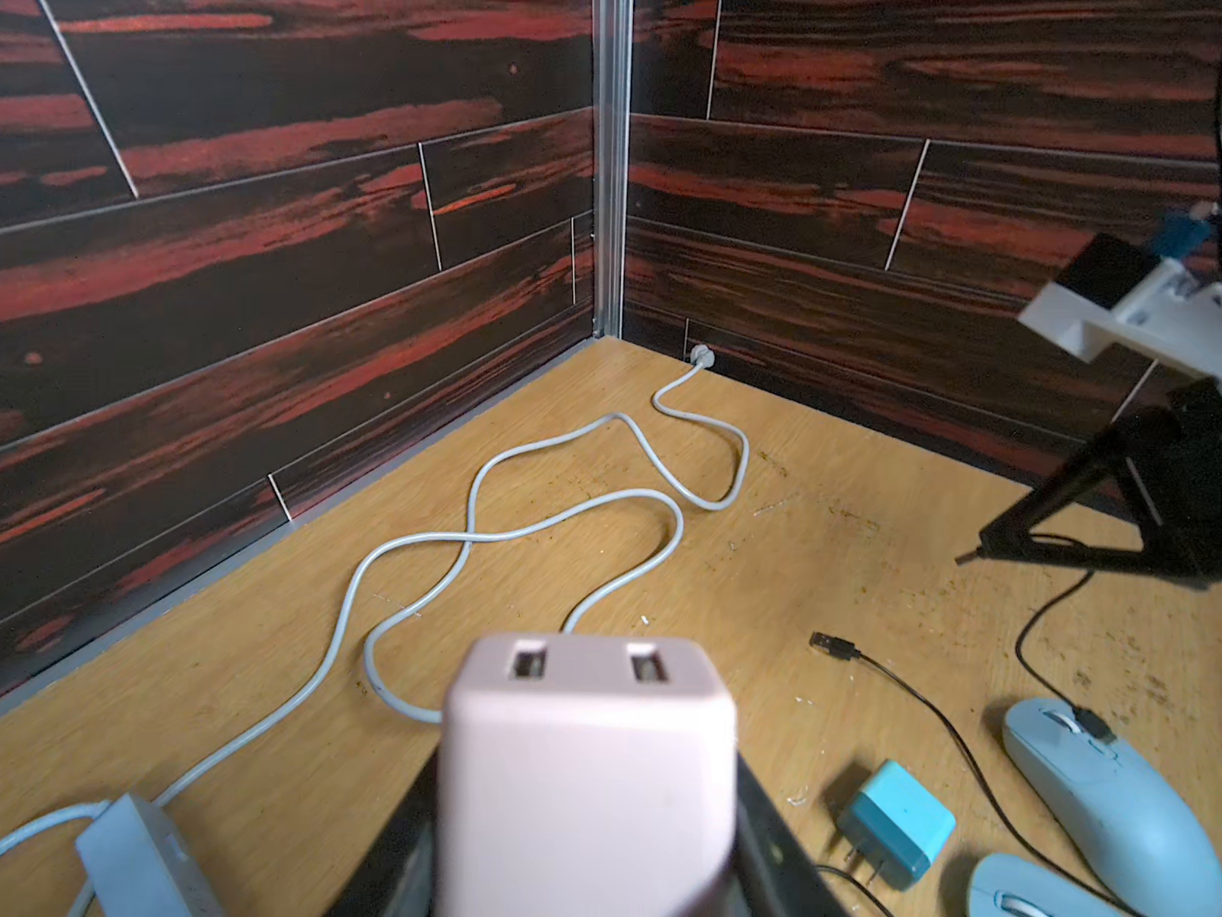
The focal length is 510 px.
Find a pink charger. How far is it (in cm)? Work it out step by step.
Position in the image: (587, 759)
Endpoints: (438, 775), (735, 775)
Size in the image = 735 - 438 = 297 px
True size: about 4.0 cm
Distance = focal length * true size / size in the image = 510 * 4.0 / 297 = 6.9 cm
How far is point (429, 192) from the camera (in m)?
0.482
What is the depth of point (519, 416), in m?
0.598
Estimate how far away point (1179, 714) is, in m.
0.340
